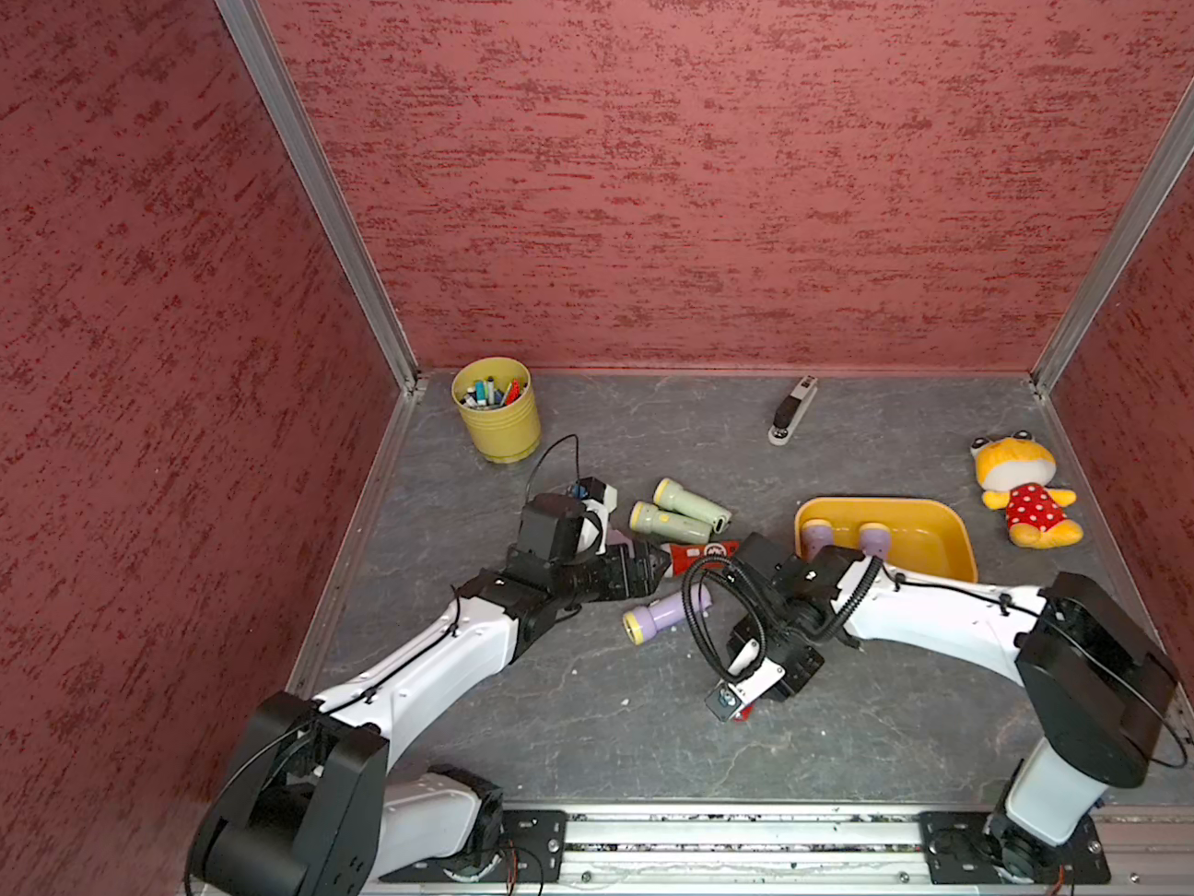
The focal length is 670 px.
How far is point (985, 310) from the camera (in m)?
1.156
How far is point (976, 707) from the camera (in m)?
0.865
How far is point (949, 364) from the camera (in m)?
1.261
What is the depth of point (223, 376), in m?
0.786
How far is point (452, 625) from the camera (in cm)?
56.8
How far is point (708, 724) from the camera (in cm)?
84.3
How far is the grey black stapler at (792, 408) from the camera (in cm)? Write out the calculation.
True size ≈ 14.3 cm
Edges: (774, 443), (809, 372)
Apparent size = sqrt((809 - 774)^2 + (443 - 372)^2) = 79 px
Distance from the camera = focal length * true size / apparent size = 670 * 14.3 / 79 = 121.3 cm
